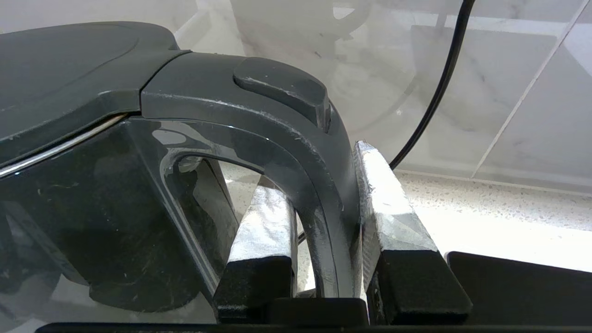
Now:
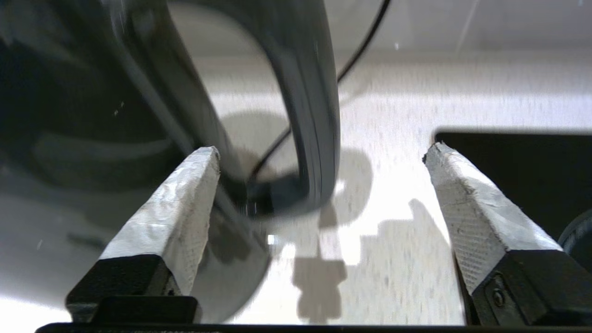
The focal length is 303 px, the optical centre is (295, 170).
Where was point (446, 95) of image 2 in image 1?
[459, 213]
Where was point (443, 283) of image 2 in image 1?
out of view
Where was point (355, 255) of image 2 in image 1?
out of view
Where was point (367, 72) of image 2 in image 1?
hidden
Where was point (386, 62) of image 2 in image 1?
[404, 177]
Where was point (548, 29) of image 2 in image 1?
[558, 172]
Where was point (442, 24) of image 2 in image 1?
[461, 155]
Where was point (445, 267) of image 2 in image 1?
out of view
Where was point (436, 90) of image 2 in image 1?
[450, 208]
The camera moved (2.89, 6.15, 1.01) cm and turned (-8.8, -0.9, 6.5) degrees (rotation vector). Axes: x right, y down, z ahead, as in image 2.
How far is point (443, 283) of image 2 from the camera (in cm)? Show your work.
Match in image 1: out of view, so can't triangulate
Depth ≈ 24.4 cm
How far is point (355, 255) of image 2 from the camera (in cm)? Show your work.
Match in image 1: out of view, so can't triangulate
Depth ≈ 26.3 cm
